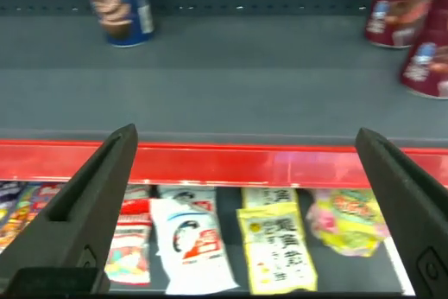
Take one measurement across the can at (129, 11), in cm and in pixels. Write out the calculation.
Real size ≈ 6.6 cm
Edge pixels: (100, 19), (150, 6)
Apparent size = √((150 − 100)² + (19 − 6)²) = 52 px
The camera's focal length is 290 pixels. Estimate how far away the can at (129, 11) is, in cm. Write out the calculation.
Distance = focal length × real size ÷ apparent size = 290 × 6.6 ÷ 52 = 36.8 cm
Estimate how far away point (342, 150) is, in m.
0.243
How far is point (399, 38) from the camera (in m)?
0.358
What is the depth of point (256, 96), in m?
0.295
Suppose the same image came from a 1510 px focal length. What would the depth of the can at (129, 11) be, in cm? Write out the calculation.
Distance = focal length × real size ÷ apparent size = 1510 × 6.6 ÷ 52 = 191.7 cm
